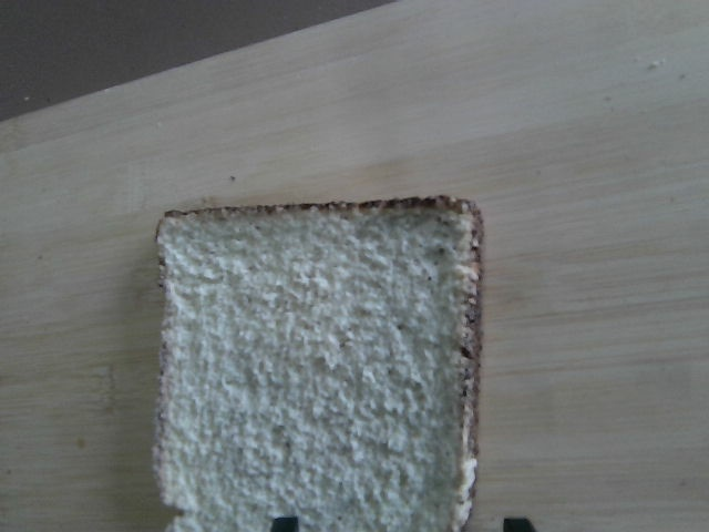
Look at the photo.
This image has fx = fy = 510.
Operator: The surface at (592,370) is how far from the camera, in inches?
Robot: roughly 5.9 in
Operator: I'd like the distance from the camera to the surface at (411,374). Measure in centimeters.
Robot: roughly 15.4 cm
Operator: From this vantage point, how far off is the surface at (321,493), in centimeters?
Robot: roughly 16.2 cm
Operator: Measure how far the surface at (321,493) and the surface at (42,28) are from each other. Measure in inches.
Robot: roughly 9.2 in
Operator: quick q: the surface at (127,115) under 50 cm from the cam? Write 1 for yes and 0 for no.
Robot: 1
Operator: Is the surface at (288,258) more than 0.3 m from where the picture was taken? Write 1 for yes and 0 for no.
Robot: 0
